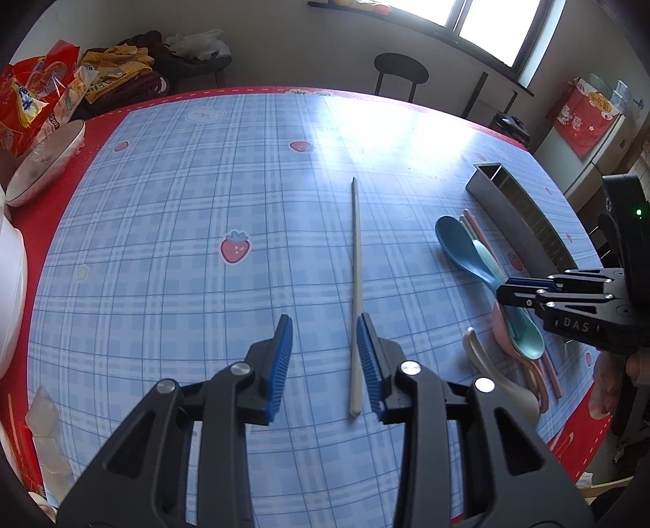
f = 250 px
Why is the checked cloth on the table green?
The checked cloth is actually blue and white, not green.
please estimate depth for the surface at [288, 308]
0.177m
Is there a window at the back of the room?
Yes, there is a bright window at the back of the room.
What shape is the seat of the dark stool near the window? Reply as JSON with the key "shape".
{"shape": "round"}
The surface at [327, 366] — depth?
0.160m
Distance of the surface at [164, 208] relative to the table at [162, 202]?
0.009m
